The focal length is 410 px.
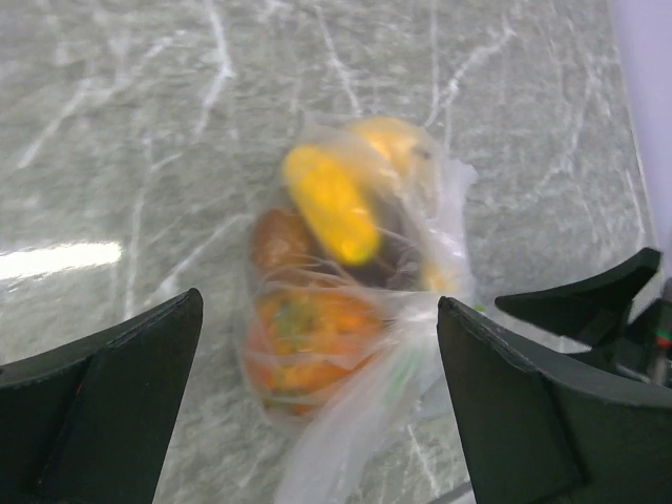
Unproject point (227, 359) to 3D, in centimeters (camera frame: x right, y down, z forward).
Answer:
(-8.8, 8.6, 33.7)

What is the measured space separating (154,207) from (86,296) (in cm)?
8.2

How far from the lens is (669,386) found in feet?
0.682

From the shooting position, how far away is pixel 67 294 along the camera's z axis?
0.292 meters

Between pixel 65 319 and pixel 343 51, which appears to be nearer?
pixel 65 319

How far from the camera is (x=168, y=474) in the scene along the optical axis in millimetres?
310

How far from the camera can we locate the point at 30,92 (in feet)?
0.961

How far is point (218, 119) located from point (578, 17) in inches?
22.66

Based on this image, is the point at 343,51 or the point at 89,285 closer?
the point at 89,285

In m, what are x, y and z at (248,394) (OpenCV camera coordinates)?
(-0.072, 0.116, 0.342)

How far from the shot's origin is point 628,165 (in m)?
0.627

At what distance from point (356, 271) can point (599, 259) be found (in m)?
0.454

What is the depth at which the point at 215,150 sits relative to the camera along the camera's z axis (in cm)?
34.8

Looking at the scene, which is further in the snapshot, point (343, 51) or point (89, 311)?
point (343, 51)

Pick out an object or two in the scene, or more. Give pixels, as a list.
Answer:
- orange pineapple [313, 338]

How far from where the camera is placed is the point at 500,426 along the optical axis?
9.2cm

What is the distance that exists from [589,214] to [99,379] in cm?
63.8

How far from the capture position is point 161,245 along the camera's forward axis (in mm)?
322
